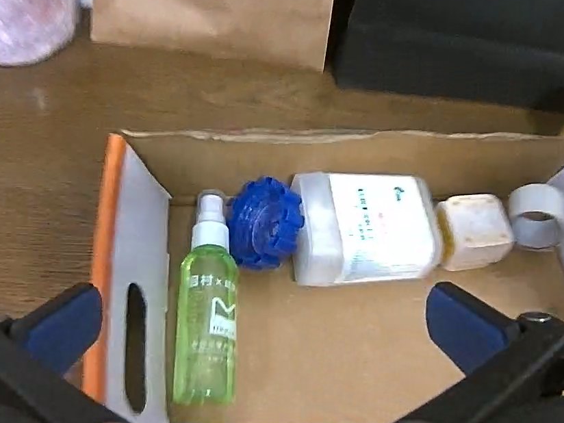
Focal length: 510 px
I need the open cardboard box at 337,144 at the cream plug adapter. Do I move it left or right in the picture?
Right.
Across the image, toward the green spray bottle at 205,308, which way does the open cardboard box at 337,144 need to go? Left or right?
Left.
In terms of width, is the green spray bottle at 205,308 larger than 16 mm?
Yes.
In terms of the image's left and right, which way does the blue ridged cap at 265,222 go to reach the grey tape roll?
Right.
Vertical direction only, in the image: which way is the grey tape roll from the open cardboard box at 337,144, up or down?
Down.
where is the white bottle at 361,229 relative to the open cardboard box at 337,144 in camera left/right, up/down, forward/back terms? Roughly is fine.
Right 11 mm, then down 49 mm, then back 21 mm.
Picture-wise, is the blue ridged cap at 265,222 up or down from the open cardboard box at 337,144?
Down.
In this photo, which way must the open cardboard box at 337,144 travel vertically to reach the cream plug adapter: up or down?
Down.
